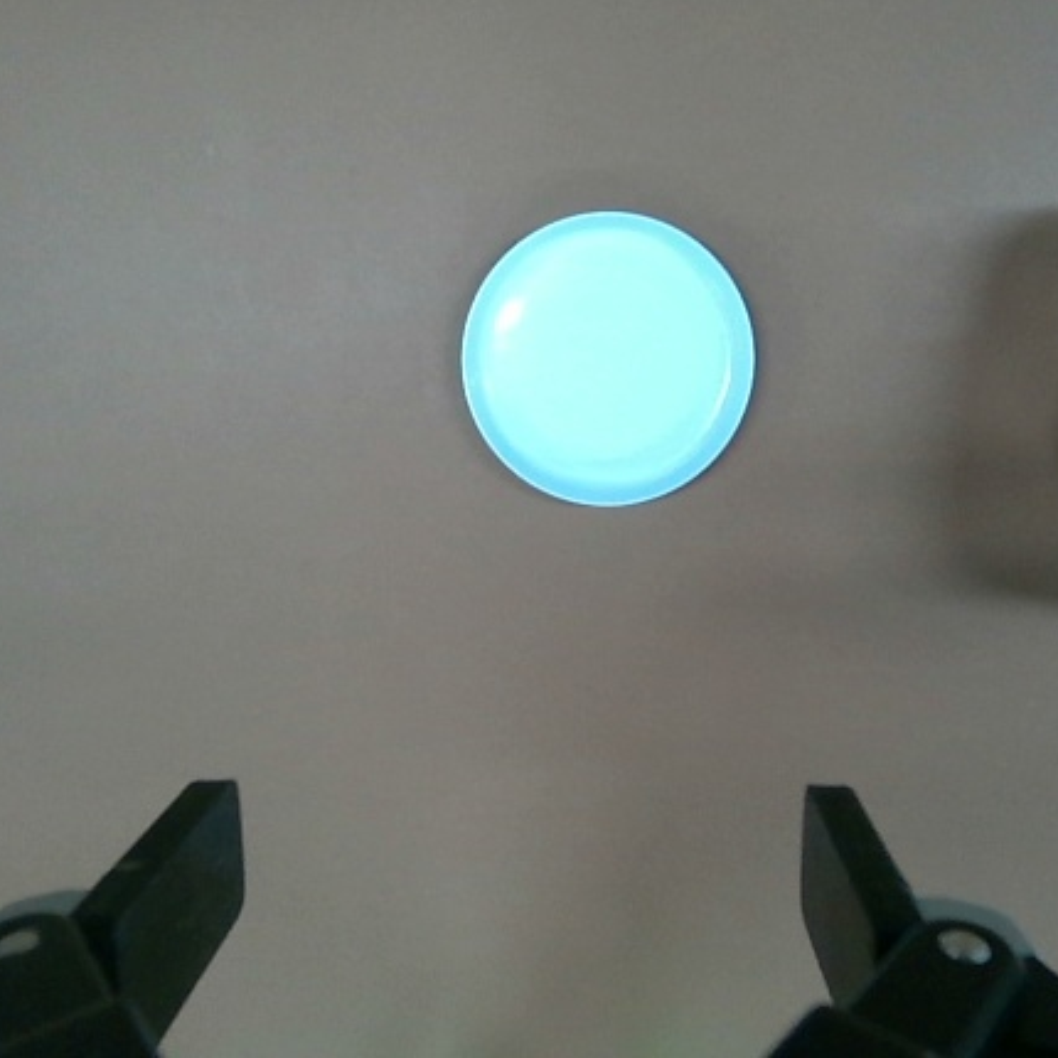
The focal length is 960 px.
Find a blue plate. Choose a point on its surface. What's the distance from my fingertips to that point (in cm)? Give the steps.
Where the fingertips would meet: pixel (521, 838), depth ≈ 16.4 cm
Blue plate: pixel (608, 333), depth ≈ 61.1 cm
Forward = object depth − fingertip depth = 61.1 − 16.4 = 44.7 cm
Right of the fingertips ≈ 2.8 cm
Down from the fingertips ≈ -15.5 cm
Distance = √(forward² + right² + down²) = √(44.7² + 2.8² + (-15.5)²) = 47.4 cm
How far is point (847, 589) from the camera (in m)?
0.64
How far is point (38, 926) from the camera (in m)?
0.11
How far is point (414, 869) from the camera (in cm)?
67.1
